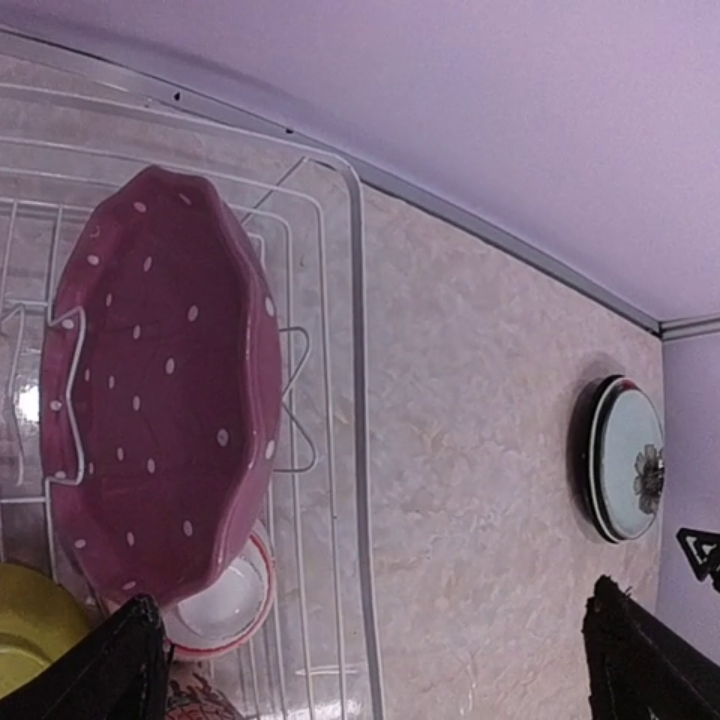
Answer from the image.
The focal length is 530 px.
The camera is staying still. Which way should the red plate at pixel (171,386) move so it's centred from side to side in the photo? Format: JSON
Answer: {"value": "right"}
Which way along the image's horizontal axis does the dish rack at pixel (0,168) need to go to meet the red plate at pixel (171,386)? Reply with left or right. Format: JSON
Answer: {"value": "right"}
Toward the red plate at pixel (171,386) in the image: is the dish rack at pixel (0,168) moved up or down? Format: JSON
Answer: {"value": "down"}
